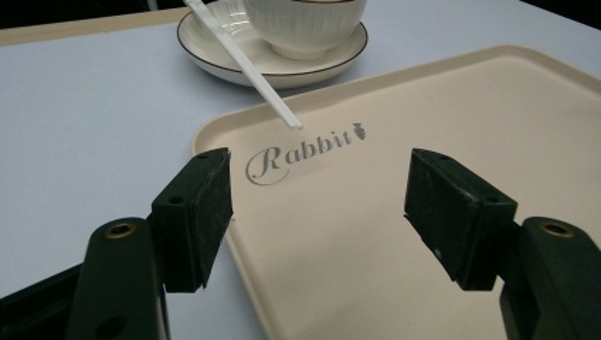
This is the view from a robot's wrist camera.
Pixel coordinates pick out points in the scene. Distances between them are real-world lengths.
- Euclidean distance the point at (505, 163) to the point at (530, 26): 32.0 centimeters.
- distance camera to the point at (530, 26): 42.2 centimeters.
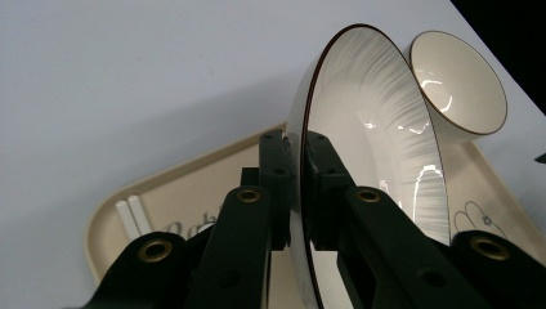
- Euclidean distance the point at (522, 94) to the point at (388, 50): 38.3 centimeters.
- distance camera to the point at (388, 50): 17.2 centimeters.
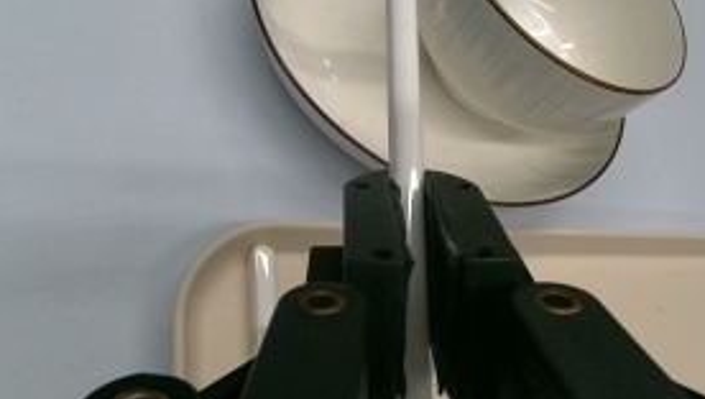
- Euclidean distance the point at (578, 234) to the point at (435, 124): 7.8 centimeters.
- distance camera to the point at (435, 124): 24.5 centimeters.
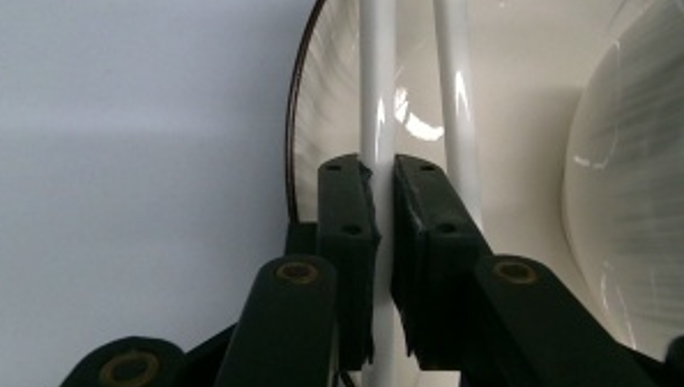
- Euclidean distance the point at (424, 309) to the point at (353, 217): 1.9 centimeters.
- distance camera to the point at (424, 309): 7.8 centimeters.
